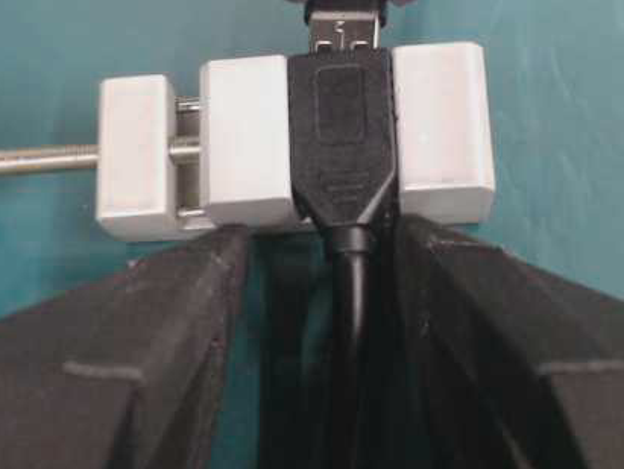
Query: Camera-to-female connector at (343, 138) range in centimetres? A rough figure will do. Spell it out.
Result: Fourteen centimetres
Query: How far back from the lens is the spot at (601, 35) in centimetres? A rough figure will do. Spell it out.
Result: Seventeen centimetres
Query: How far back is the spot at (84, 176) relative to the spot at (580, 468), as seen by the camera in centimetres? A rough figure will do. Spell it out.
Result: Ten centimetres
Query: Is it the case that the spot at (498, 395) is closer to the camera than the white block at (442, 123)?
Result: Yep
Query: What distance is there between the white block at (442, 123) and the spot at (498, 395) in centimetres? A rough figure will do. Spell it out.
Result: Five centimetres
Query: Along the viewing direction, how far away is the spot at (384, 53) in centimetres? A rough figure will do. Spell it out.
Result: Fourteen centimetres
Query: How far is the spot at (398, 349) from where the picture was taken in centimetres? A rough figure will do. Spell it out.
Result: Fifteen centimetres
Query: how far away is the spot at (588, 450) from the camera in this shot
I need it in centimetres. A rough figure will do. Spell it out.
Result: Seven centimetres
